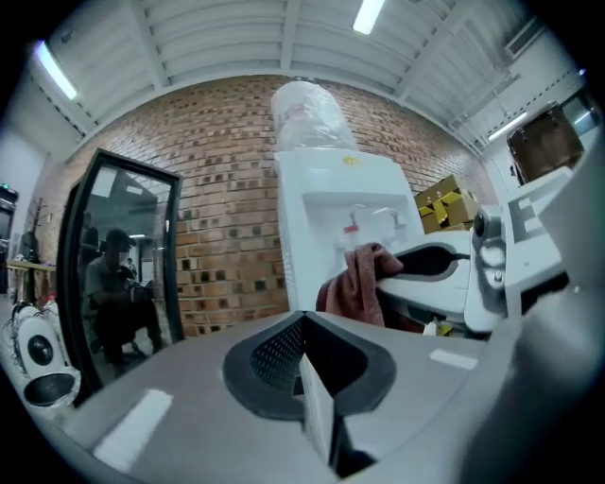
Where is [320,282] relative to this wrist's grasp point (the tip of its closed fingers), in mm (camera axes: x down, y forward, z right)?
(15, 120, 24)

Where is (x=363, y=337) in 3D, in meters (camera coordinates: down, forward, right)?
(0.052, 0.066, 0.033)

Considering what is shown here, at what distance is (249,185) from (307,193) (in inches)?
21.51

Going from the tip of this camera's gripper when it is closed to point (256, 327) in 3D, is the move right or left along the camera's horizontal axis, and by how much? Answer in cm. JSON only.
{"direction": "left", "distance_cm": 3.6}

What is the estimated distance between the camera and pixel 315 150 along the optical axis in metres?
0.249

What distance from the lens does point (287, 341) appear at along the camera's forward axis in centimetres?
8.1

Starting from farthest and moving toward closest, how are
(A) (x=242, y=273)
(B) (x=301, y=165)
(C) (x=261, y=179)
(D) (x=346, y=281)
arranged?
(C) (x=261, y=179) > (A) (x=242, y=273) > (B) (x=301, y=165) > (D) (x=346, y=281)

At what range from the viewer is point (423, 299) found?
84 mm

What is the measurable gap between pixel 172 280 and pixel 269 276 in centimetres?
37.4

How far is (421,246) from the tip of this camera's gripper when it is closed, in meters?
0.128

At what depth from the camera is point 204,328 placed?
506mm

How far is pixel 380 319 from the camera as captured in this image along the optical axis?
0.099 m

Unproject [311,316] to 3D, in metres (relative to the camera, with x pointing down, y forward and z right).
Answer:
(0.054, 0.096, 0.007)

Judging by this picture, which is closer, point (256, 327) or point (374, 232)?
point (256, 327)

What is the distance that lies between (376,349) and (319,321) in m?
0.041

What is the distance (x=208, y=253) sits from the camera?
572 mm

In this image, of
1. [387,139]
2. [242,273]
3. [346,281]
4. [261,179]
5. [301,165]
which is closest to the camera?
[346,281]

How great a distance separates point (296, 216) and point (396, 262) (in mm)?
150

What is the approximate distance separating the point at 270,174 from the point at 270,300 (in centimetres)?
60.7

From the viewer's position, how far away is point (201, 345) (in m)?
0.055

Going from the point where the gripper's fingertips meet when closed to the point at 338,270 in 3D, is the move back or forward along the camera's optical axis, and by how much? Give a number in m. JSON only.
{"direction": "forward", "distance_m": 0.133}

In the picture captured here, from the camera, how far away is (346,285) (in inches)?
4.93

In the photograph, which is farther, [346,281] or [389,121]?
[389,121]

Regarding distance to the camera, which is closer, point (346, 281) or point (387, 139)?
point (346, 281)

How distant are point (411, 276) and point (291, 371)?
0.408 feet

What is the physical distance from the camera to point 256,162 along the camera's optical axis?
0.693 metres

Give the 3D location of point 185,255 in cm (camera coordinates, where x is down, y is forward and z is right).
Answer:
(6.9, 55.1, -53.0)
